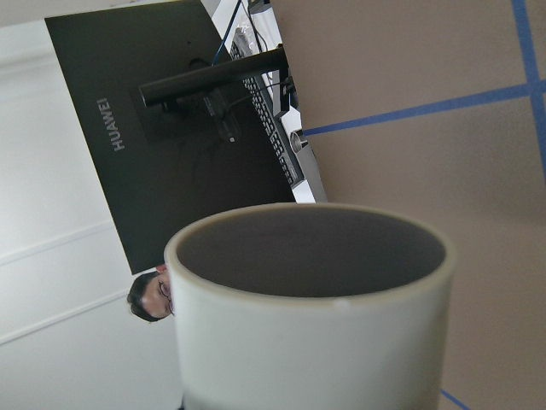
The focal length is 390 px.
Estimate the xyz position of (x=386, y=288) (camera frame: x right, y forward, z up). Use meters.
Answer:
(0.047, 0.164, -0.035)

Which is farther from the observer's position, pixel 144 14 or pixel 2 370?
pixel 2 370

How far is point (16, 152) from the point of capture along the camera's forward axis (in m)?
2.160

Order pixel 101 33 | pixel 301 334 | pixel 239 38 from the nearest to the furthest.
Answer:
pixel 301 334, pixel 101 33, pixel 239 38

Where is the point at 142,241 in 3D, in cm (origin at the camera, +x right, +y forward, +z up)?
(-21.7, 64.8, -6.2)

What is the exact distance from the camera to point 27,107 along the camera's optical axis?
2.156 metres

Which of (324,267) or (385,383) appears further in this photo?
(324,267)

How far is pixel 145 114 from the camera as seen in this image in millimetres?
716

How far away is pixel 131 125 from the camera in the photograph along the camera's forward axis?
0.702 m

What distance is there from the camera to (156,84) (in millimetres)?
658

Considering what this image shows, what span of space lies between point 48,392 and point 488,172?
2.642 metres

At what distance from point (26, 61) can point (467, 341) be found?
7.093 feet

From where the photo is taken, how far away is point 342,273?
168 mm

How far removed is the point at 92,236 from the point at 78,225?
0.323ft

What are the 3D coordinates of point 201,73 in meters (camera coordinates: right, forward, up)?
(-0.124, 0.679, 0.223)

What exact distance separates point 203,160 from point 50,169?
6.229 feet

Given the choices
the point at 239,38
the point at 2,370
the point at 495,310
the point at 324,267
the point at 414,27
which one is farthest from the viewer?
the point at 2,370

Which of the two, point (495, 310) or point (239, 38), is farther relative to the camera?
point (239, 38)

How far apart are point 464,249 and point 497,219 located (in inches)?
2.57

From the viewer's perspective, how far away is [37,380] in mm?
2221

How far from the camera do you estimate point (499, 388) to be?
0.453 m

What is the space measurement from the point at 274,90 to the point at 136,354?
7.085 feet

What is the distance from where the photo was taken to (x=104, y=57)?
73.2 cm
